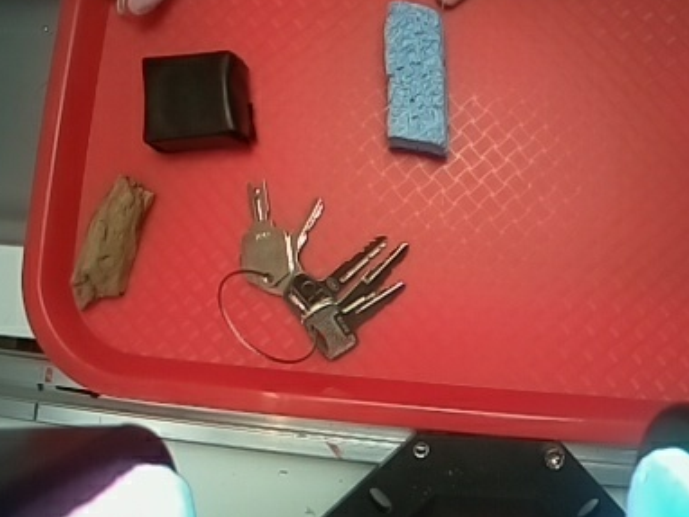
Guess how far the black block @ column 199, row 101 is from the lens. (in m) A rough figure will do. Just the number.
0.30
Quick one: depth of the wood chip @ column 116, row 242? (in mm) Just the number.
313
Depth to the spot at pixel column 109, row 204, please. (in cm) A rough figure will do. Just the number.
31
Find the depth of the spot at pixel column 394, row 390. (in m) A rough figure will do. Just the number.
0.29
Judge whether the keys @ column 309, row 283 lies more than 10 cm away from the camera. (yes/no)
Yes
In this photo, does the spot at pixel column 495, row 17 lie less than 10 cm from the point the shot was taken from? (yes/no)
No
